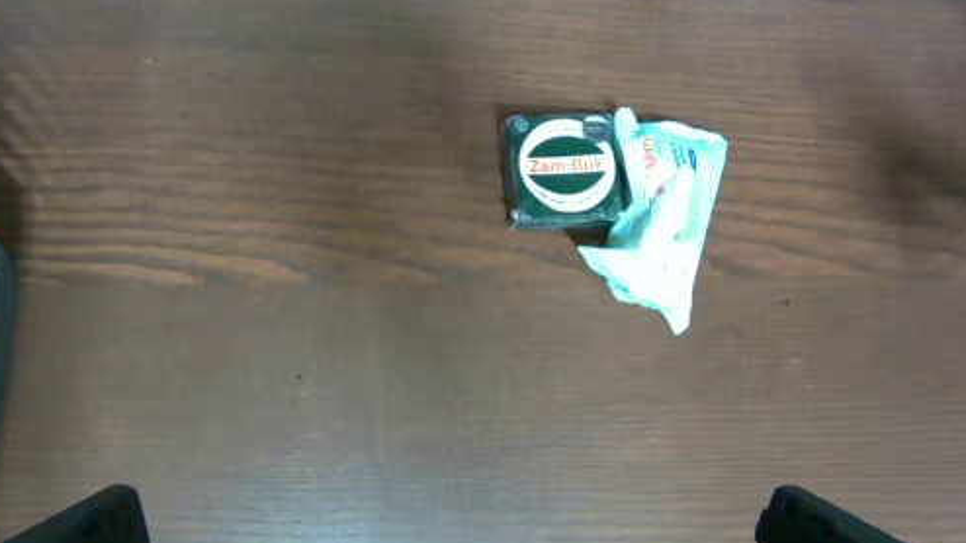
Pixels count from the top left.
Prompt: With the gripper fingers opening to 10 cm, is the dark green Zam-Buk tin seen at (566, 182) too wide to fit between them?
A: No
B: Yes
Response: A

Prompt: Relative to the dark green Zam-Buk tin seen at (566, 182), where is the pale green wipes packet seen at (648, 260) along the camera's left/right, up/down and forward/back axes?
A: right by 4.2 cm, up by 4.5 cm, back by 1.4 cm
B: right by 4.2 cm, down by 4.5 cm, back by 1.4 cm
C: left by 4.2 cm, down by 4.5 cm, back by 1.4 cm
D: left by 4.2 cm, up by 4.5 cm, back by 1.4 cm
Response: B

